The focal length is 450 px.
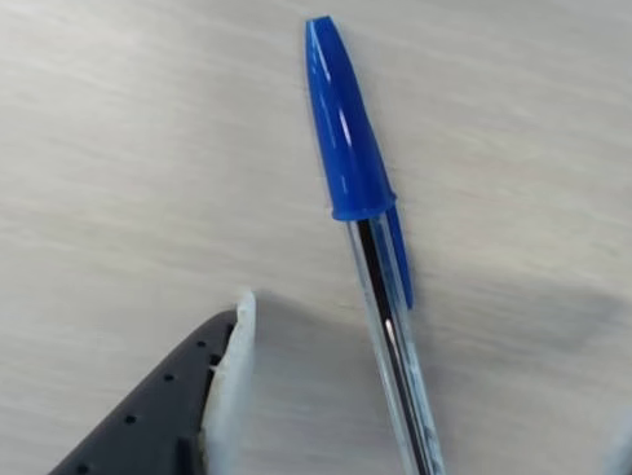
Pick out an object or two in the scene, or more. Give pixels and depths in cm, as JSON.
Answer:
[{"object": "pen", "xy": [375, 260], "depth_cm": 11.0}]

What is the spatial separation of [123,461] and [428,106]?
0.306 ft

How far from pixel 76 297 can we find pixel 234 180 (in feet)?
0.16

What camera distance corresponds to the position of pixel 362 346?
11.4 centimetres

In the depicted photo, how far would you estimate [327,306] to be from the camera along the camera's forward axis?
11.1 centimetres

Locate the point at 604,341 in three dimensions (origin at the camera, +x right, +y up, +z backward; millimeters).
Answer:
(70, -26, -118)

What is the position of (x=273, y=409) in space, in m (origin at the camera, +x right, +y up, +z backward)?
(-0.011, -0.045, -0.114)

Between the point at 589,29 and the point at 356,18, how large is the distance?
0.05 metres

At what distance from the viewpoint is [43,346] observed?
106 millimetres

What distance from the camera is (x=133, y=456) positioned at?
62 mm

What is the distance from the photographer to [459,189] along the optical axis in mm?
110

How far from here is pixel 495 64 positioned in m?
0.11

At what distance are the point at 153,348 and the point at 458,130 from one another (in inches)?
3.50

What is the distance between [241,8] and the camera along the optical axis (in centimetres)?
10.0

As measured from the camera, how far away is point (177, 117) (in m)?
0.10
